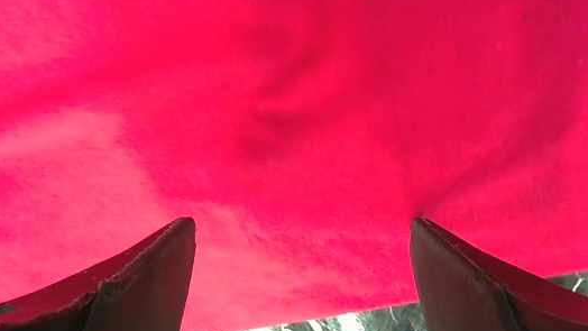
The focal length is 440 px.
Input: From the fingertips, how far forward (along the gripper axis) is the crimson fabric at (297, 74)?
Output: 2.6 cm
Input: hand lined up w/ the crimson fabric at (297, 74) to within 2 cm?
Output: no
